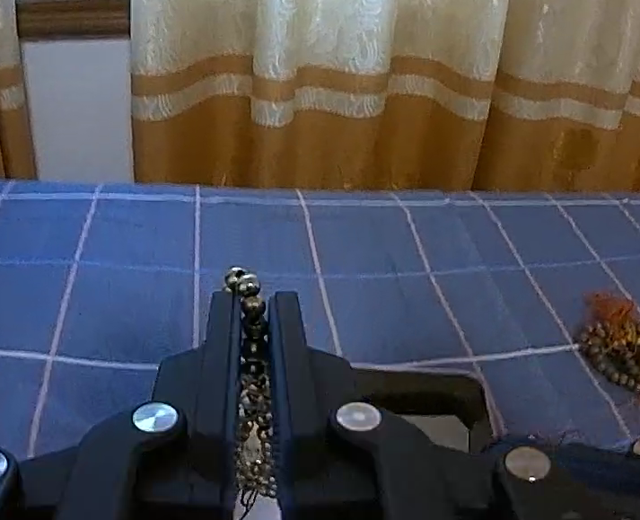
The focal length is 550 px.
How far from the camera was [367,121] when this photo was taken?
800mm

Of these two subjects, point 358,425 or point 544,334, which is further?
point 544,334

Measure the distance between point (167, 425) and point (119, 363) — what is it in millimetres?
261

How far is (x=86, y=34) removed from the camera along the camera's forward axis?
0.722 metres

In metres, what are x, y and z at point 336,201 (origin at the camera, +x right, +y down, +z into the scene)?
(0.014, -0.051, 0.488)

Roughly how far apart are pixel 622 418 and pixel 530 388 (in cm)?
7.3

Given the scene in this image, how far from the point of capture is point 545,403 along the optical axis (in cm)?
33.6

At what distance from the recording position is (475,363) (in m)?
0.361

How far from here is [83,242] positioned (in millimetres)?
399

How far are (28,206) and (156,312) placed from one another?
0.173 m

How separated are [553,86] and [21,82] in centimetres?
85.7

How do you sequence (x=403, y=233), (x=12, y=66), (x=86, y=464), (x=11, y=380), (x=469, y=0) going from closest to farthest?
(x=86, y=464) → (x=11, y=380) → (x=403, y=233) → (x=12, y=66) → (x=469, y=0)

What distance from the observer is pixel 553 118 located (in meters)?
0.873

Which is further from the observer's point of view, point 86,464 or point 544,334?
point 544,334

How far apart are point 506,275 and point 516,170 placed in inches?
21.45

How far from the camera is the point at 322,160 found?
0.824 meters

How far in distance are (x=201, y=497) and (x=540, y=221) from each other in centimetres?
50.1

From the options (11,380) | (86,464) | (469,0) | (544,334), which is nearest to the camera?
(86,464)

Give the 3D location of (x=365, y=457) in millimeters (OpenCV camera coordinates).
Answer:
(7, 29, 77)

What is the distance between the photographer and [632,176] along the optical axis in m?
1.083

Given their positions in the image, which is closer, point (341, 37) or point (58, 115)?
point (341, 37)

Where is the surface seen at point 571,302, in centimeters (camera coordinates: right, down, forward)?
(20.7, 4.1, 42.2)

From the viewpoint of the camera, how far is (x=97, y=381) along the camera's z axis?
11.91 inches
